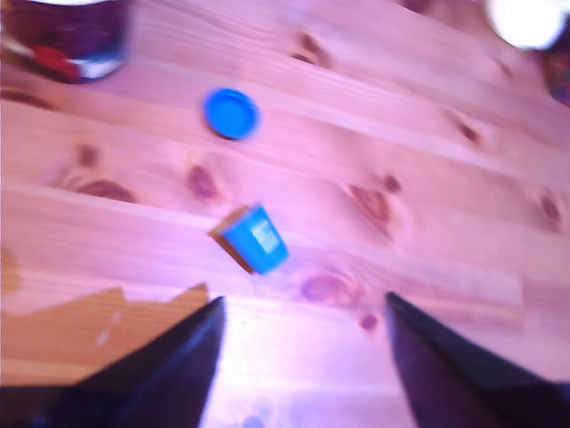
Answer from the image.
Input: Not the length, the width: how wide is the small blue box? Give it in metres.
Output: 0.027 metres
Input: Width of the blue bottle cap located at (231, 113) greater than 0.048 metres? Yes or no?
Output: No
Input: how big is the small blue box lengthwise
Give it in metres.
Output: 0.038 metres
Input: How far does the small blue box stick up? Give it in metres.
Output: 0.032 metres
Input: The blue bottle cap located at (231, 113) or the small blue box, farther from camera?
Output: The blue bottle cap
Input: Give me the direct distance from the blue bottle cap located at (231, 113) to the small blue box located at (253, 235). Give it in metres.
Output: 0.096 metres
